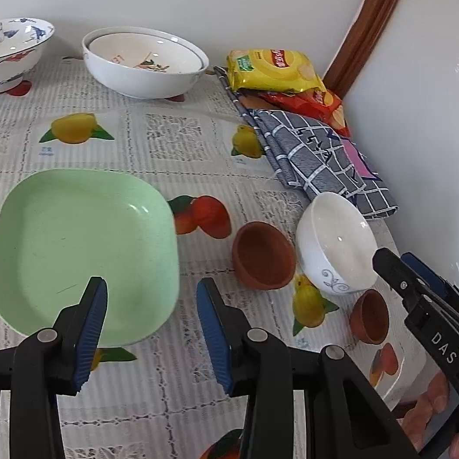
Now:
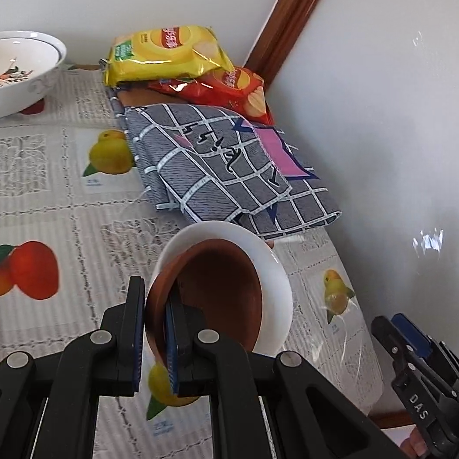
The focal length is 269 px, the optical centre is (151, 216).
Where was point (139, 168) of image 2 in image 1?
[269, 155]
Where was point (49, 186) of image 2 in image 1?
[209, 158]
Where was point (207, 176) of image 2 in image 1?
[324, 165]
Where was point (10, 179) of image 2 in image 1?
[176, 148]
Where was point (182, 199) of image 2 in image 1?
[308, 179]
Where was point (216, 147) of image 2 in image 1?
[318, 148]
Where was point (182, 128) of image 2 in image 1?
[296, 131]
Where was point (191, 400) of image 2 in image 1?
[319, 323]
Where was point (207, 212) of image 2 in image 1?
[326, 188]
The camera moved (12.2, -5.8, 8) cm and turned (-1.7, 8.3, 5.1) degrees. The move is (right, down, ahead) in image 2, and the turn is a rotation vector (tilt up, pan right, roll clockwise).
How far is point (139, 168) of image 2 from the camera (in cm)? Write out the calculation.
Same point in image 1: (269, 155)
Lens distortion: too large to triangulate
Estimated depth ≈ 29.3 cm
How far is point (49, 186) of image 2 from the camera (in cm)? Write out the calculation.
Same point in image 1: (209, 158)
Lens distortion: too large to triangulate
Estimated depth ≈ 25.7 cm
